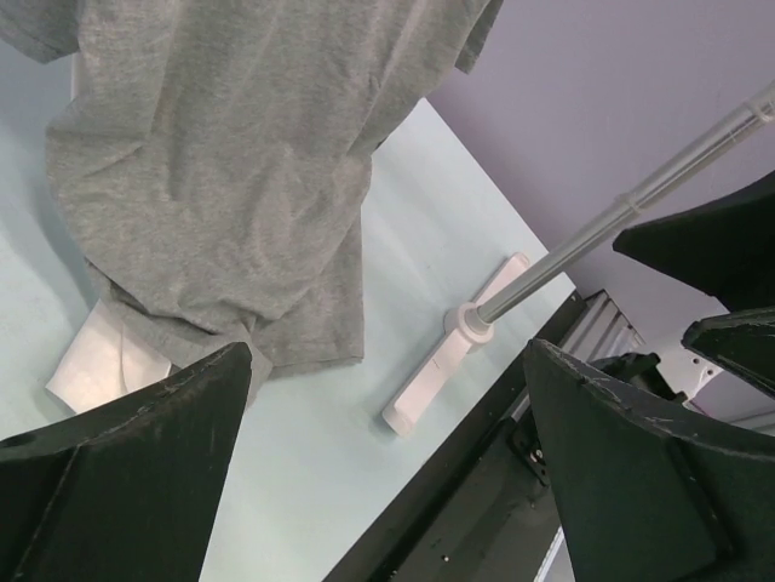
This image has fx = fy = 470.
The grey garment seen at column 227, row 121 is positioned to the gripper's left.
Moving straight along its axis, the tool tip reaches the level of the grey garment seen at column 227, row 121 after 28.1 centimeters.
